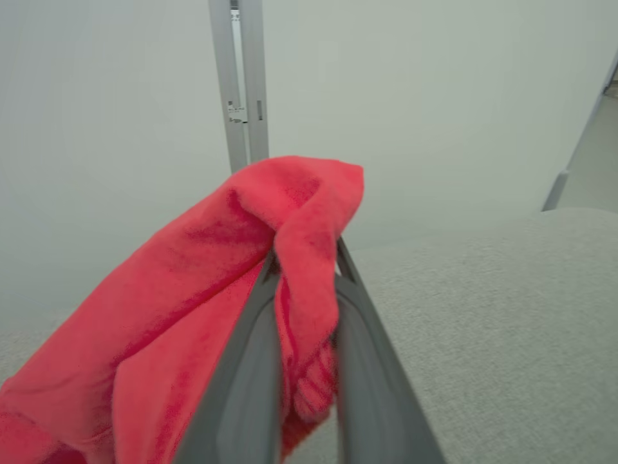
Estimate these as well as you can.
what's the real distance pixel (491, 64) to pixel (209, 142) Approximately 63.9 cm.
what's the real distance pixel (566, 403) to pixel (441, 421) Approximately 11.8 cm.
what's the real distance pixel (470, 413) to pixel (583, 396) Approximately 11.3 cm.
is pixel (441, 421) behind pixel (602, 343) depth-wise No.
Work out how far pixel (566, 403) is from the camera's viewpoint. Approximately 27.0 cm.
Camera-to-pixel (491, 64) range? Approximately 69.3 cm.
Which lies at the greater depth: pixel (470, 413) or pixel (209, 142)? Pixel (209, 142).
